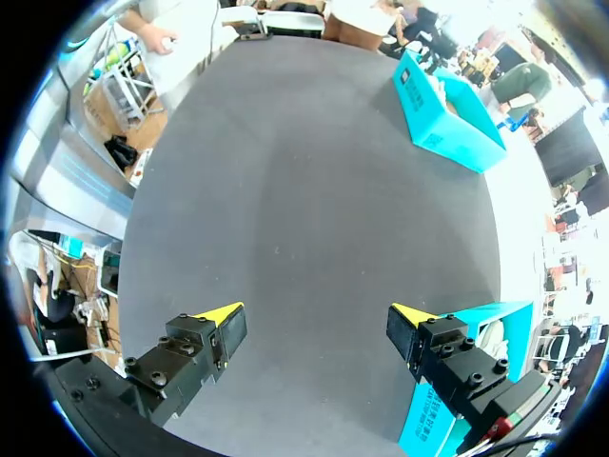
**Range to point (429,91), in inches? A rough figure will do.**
13 in.

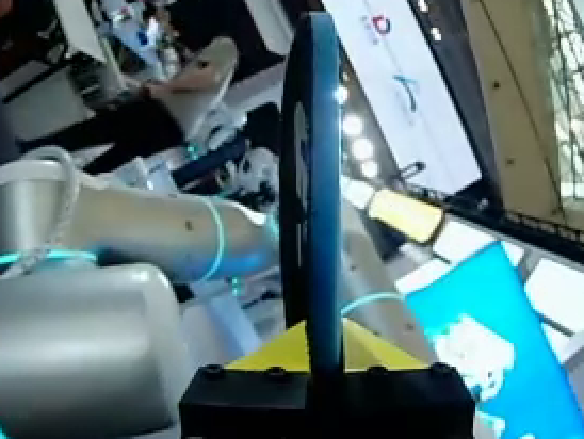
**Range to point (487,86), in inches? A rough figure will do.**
228 in.

